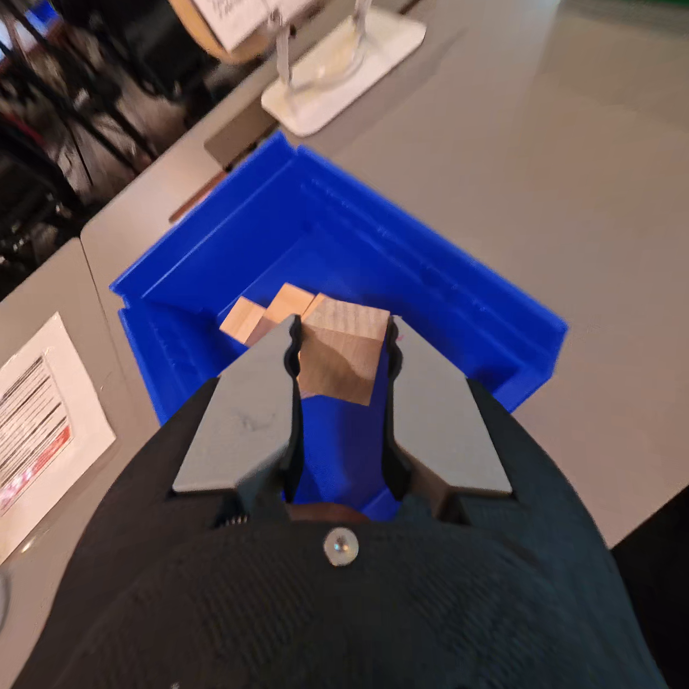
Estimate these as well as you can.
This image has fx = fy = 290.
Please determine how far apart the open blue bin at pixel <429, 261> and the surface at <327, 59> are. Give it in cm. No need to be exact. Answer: 46 centimetres
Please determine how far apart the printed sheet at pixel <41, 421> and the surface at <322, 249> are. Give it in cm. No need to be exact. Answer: 44 centimetres
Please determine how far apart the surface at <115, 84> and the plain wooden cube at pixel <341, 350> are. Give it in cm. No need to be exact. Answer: 409 centimetres
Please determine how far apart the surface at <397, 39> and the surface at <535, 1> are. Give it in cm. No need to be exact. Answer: 17 centimetres
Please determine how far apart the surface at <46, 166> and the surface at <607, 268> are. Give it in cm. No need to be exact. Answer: 234 centimetres
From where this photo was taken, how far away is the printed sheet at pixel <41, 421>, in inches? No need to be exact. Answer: 15 inches
